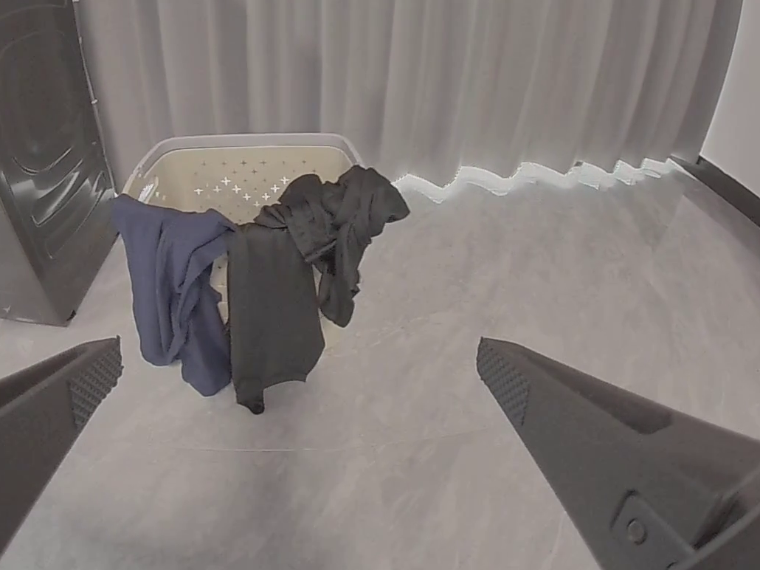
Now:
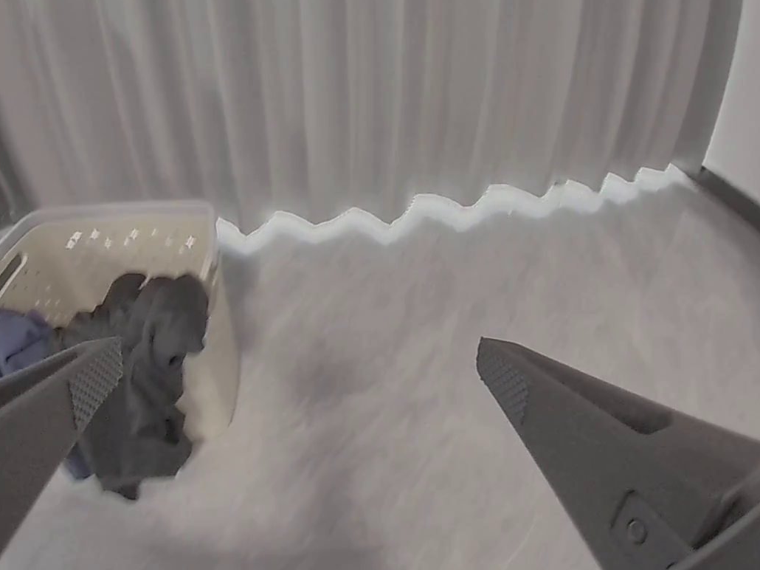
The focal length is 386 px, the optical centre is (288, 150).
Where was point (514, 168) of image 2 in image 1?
[544, 148]
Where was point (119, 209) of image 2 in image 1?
[252, 140]
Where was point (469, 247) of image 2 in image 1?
[510, 208]
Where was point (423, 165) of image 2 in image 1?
[473, 138]
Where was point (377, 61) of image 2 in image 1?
[448, 42]
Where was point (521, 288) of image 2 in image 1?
[556, 240]
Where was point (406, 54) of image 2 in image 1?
[475, 37]
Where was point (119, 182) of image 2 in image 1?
[201, 135]
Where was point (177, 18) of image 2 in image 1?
out of view
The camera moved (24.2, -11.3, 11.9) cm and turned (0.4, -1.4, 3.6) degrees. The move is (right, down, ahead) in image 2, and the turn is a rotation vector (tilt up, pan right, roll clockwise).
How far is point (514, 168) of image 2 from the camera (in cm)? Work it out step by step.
Same point in image 1: (544, 148)
Lens distortion: too large to triangulate
Depth by eye ≈ 101.6 cm
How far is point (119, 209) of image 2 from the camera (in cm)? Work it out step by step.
Same point in image 1: (252, 140)
Lens distortion: too large to triangulate
Depth by eye ≈ 63.4 cm
